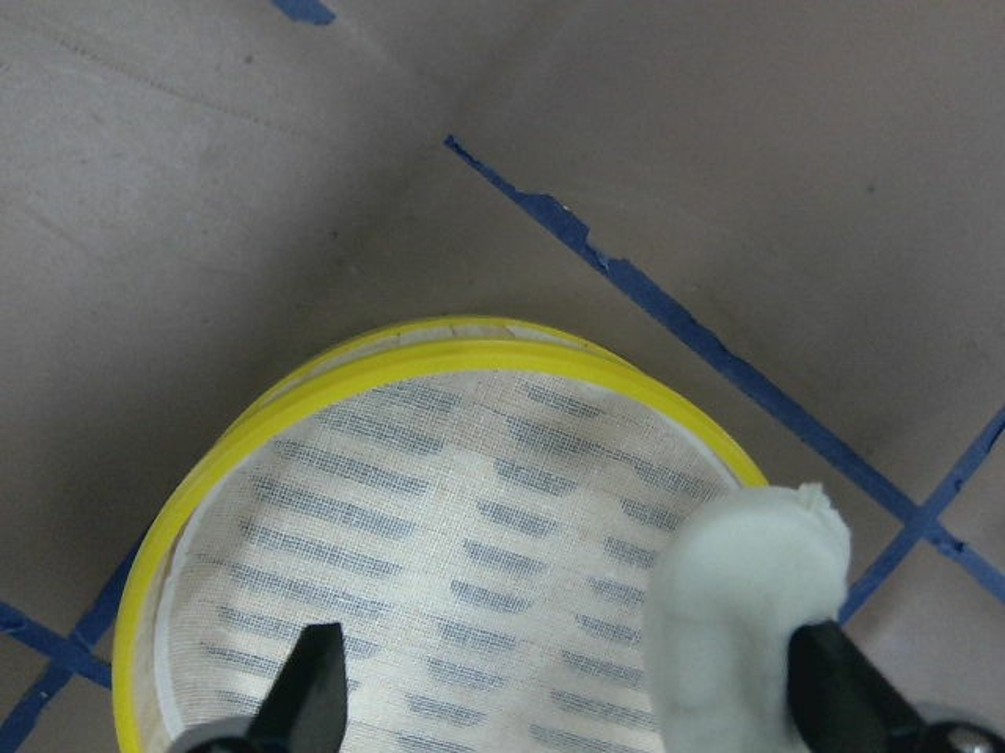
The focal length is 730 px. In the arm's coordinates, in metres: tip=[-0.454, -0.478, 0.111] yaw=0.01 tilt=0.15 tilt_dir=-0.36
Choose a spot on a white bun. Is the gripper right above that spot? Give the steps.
White bun: pixel (746, 612)
Going straight down, the gripper lands at: (506, 503)
Error right in the picture ~ 0.047 m
Error up in the picture ~ -0.001 m
Picture right, in the arm's axes = (cos(yaw), sin(yaw)) = (cos(0.01), sin(0.01)) = (1.000, 0.010)
Picture up, in the arm's axes = (-sin(yaw), cos(yaw)) = (-0.010, 1.000)
Move = error right * picture right + error up * picture up = 0.047 * (1.000, 0.010) + (-0.001) * (-0.010, 1.000) = (0.047, -0.001) m
New position = tip + move = (-0.454, -0.478) + (0.047, -0.001) = (-0.407, -0.479) m
Distance to move = sqrt(0.047**2 + (-0.001)**2) = 0.047 m
Lined up (within 0.02 m)? 0.047 >= 0.02, so no
